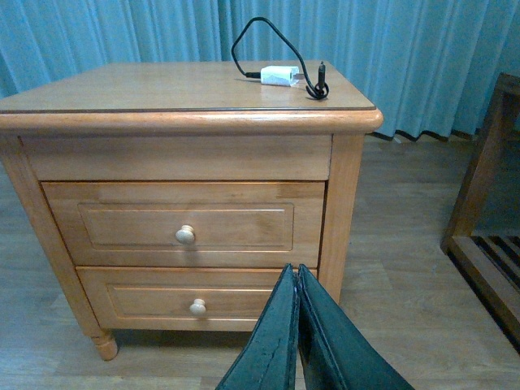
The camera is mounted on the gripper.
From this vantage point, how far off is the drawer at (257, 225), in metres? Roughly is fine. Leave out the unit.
0.44

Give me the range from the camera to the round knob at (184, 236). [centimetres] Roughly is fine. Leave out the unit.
43

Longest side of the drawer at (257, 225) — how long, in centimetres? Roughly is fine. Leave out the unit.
37

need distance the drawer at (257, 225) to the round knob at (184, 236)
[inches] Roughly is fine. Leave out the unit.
4

